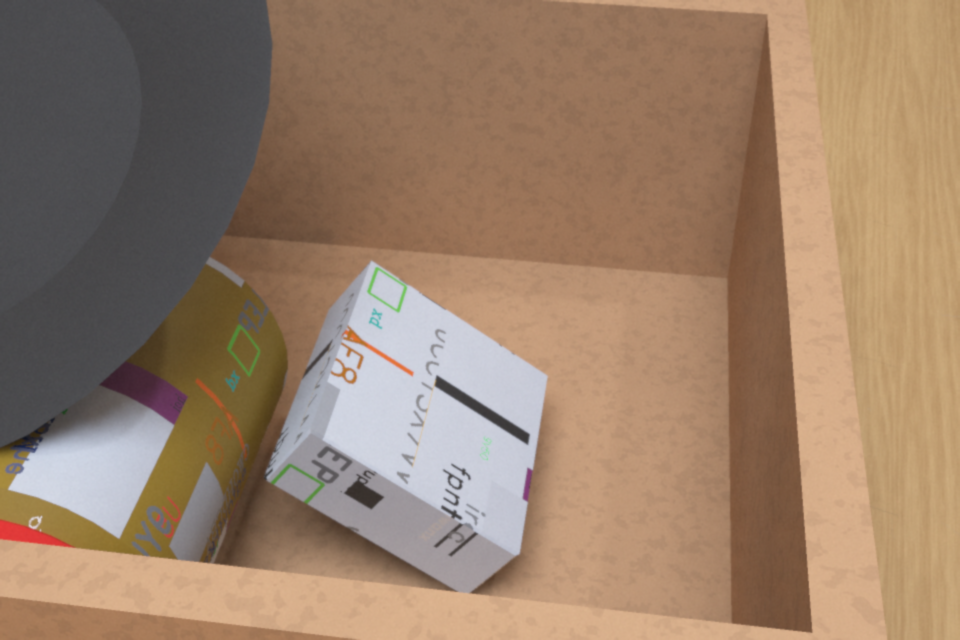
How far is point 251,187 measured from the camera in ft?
1.738

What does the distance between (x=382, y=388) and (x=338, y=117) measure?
156 mm

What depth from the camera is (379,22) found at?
0.474m

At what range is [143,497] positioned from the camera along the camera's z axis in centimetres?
32.9

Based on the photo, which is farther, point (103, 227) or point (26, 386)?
point (103, 227)

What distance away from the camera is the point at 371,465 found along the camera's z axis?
36.4 cm

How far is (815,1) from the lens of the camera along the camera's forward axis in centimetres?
74.0

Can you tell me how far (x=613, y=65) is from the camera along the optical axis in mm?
472

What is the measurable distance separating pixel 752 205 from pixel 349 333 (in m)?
0.150

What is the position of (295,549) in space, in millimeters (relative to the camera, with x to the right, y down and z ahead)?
(-60, 74, 409)

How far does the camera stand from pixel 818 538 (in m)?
0.258

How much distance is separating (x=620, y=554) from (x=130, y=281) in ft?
0.585

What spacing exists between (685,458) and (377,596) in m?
0.215

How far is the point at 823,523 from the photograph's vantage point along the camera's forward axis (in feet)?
0.857

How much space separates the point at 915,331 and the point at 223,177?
296 millimetres

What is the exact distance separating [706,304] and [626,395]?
66 mm

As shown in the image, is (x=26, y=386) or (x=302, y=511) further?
(x=302, y=511)

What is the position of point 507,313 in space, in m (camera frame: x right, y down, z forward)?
(0.011, -0.003, 0.505)

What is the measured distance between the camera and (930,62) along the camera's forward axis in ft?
2.231

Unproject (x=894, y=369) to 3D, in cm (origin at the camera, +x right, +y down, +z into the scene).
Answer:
(15.8, 1.9, 48.3)

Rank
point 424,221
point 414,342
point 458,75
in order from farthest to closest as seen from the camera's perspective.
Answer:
point 424,221
point 458,75
point 414,342

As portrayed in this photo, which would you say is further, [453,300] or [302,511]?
[453,300]

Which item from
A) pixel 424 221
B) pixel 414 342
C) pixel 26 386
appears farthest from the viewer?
pixel 424 221
